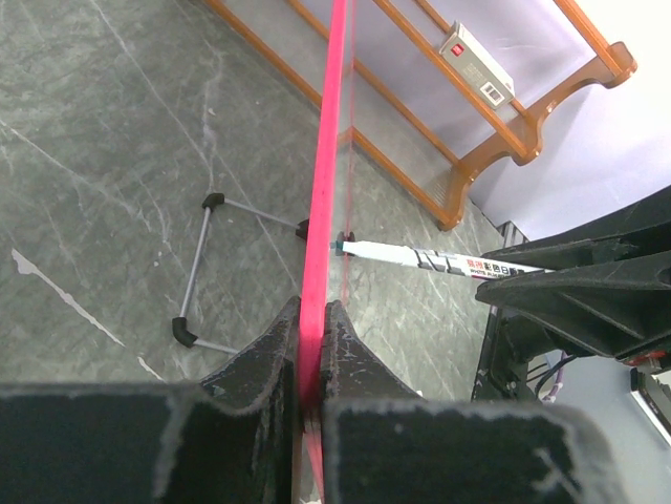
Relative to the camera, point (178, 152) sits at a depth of 44 centimetres.
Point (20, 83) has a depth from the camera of 37 centimetres.
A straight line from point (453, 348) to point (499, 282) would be 37 centimetres long.
